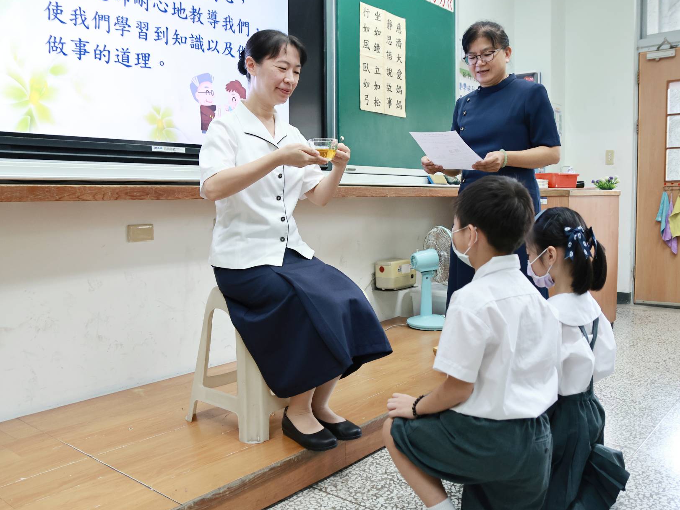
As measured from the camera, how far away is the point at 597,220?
3.84m

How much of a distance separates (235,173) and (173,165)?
82 centimetres

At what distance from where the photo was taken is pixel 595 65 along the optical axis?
4977mm

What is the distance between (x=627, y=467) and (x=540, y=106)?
1.23m

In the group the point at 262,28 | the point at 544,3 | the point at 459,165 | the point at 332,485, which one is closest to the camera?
the point at 332,485

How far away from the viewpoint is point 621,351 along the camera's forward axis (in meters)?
3.29

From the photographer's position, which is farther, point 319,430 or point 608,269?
point 608,269

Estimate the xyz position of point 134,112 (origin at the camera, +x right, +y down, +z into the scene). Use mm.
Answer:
(-759, -527, 2204)

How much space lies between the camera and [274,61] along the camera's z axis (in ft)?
5.79

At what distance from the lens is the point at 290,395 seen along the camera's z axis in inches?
66.5

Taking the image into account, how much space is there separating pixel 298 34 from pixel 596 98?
3.27 meters

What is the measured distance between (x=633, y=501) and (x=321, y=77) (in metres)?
2.27

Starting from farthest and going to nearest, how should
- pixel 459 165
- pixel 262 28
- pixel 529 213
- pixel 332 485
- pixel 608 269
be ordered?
pixel 608 269
pixel 262 28
pixel 459 165
pixel 332 485
pixel 529 213

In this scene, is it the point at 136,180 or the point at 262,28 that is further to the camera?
the point at 262,28

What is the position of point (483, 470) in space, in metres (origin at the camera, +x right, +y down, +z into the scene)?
(0.31, 0.47, 1.26)

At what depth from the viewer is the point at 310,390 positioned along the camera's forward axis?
70.3 inches

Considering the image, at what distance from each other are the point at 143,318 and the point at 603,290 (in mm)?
2832

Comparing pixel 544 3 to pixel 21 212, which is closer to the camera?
pixel 21 212

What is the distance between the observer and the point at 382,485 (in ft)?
5.69

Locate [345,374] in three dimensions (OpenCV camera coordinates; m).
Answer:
(0.02, 0.37, 1.80)

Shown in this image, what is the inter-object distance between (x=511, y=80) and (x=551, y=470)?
4.42ft

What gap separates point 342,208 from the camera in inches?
126

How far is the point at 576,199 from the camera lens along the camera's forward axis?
3.64 meters
